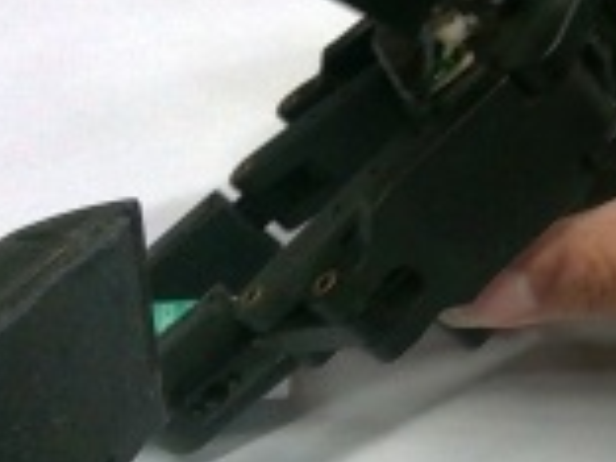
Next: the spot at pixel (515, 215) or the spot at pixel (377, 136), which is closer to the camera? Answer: The spot at pixel (515, 215)
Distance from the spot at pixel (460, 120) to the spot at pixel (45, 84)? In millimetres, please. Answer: 235 mm
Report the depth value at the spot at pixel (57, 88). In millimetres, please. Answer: 346 mm
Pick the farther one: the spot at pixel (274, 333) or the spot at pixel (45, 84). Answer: The spot at pixel (45, 84)
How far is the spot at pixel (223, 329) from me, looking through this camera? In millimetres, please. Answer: 183 mm
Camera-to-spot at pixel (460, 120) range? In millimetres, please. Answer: 149 mm
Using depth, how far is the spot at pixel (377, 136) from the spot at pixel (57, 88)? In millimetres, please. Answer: 179 mm
